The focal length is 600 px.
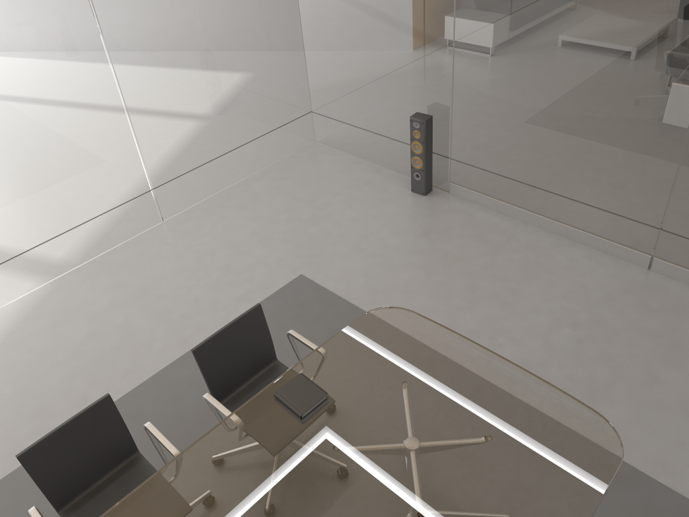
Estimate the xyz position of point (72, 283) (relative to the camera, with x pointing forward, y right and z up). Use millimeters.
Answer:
(4635, -2114, -196)

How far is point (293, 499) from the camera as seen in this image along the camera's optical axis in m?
2.25

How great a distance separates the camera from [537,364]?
3599 millimetres

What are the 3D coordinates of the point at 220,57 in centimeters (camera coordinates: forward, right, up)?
(502, -104, 169)

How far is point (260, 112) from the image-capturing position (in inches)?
218

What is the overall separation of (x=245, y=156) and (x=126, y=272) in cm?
162

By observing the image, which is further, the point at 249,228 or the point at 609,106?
the point at 249,228

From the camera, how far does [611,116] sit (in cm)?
383

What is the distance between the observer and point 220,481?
2.33 m

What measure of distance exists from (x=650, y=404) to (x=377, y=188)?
9.45 feet

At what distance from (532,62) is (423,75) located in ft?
3.22

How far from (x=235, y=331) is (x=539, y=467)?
4.98 ft

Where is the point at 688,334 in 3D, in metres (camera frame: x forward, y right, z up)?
(3.68, 2.12, -0.47)

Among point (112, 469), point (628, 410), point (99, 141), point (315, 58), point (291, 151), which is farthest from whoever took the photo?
point (291, 151)

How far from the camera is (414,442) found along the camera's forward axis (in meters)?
2.40

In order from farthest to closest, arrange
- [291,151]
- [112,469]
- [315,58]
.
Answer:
[291,151] → [315,58] → [112,469]

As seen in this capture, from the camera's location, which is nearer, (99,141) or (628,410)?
(628,410)

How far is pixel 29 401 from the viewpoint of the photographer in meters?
3.71

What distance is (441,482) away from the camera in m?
2.25

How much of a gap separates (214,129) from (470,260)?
99.0 inches

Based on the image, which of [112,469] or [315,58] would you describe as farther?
[315,58]

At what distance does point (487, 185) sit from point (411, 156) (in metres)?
0.68

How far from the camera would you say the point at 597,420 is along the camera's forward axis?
2.41 m
